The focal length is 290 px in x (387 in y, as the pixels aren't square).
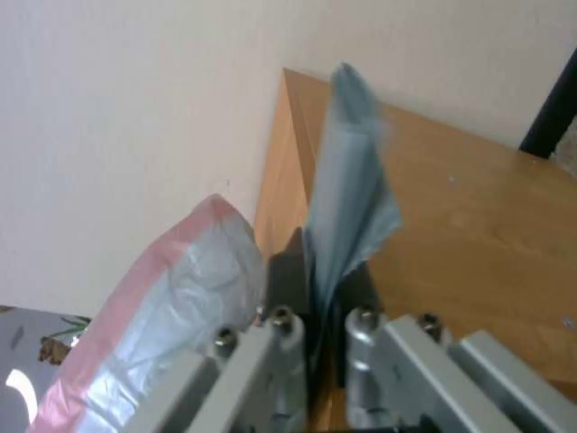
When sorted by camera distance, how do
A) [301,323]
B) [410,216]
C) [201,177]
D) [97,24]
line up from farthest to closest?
[201,177], [97,24], [410,216], [301,323]

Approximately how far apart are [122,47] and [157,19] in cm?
5.4

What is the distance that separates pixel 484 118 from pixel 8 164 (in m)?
0.692

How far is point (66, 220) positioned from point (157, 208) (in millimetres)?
141

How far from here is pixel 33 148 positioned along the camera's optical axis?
39.8 cm

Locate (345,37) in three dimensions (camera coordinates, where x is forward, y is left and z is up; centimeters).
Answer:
(37.5, -7.3, 17.6)

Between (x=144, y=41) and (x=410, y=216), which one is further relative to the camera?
(x=144, y=41)

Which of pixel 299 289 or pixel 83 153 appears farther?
pixel 83 153

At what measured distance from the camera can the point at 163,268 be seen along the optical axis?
17.8cm

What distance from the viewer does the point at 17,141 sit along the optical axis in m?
0.392

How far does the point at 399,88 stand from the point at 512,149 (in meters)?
0.185

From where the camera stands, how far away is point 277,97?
395mm

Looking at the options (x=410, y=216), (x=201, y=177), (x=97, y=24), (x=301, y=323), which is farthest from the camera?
(x=201, y=177)

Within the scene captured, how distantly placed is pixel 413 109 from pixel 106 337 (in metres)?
0.417

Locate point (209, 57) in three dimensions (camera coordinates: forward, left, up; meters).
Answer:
(0.373, 0.104, 0.156)

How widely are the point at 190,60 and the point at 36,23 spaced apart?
17.5 cm

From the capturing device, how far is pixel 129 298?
0.174 m

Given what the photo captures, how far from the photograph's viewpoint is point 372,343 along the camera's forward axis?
0.089 m

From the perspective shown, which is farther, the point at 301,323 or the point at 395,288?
the point at 395,288

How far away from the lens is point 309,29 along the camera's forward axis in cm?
36.8

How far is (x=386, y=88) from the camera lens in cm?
40.6

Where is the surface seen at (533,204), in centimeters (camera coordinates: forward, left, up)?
(29.5, -25.0, 1.1)

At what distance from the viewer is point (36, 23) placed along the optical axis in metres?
0.340
